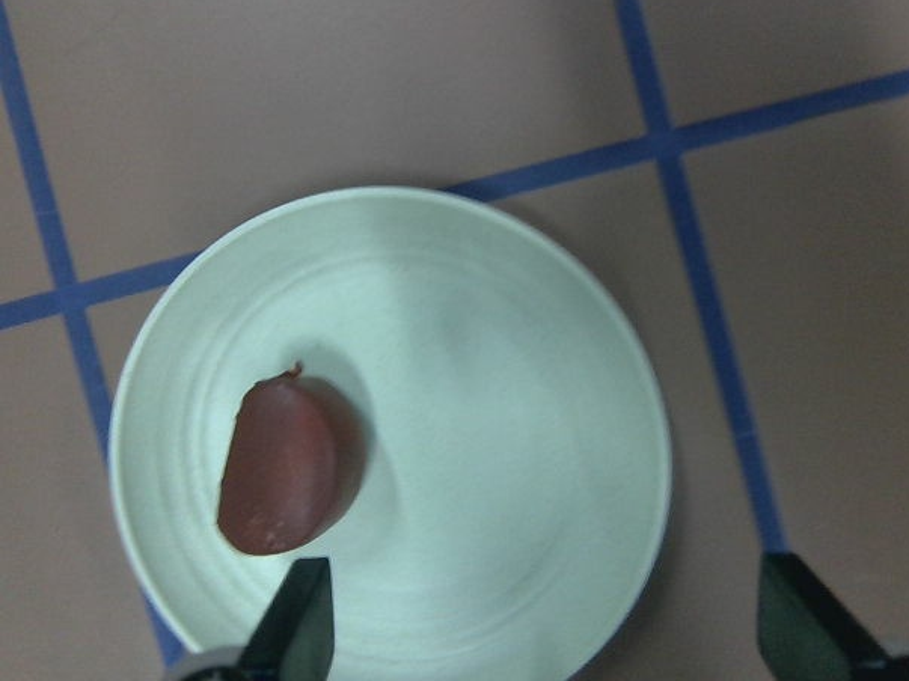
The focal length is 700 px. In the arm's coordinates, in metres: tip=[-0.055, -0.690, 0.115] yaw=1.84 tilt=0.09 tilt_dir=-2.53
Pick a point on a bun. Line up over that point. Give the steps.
Bun: at (279, 466)
Spot straight below the gripper: (527, 464)
Gap right in the picture ≈ -0.084 m
Gap up in the picture ≈ 0.009 m
Picture right, in the arm's axes = (cos(yaw), sin(yaw)) = (cos(1.84), sin(1.84)) = (-0.266, 0.964)
Picture up, in the arm's axes = (-sin(yaw), cos(yaw)) = (-0.964, -0.266)
Move = gap right × picture right + gap up × picture up = -0.084 × (-0.266, 0.964) + 0.009 × (-0.964, -0.266) = (0.014, -0.083) m
Goal = tip + move = (-0.055, -0.690) + (0.014, -0.083) = (-0.041, -0.773) m
Length of the move = √(0.014² + (-0.083)²) = 0.084 m
Lined up already (within 0.02 m)? 0.084 ≥ 0.02, so no
